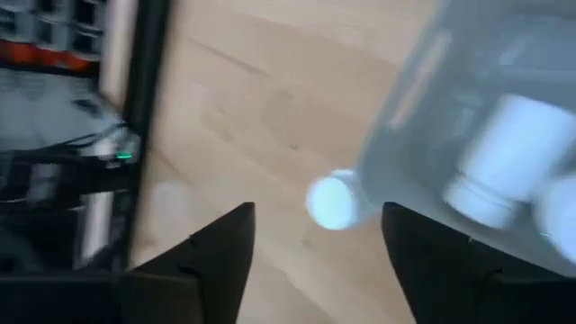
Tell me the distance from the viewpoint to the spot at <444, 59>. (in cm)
The estimated depth of the spot at <444, 59> from the camera is 19.9cm.

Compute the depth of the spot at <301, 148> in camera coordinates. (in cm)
The estimated depth of the spot at <301, 148> from the camera is 28.3cm.

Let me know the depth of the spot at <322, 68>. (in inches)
From the viewpoint of this photo, the spot at <322, 68> is 10.2in away.

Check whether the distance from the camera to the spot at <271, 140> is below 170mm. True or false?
false

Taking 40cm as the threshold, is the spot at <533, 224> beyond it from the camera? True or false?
false

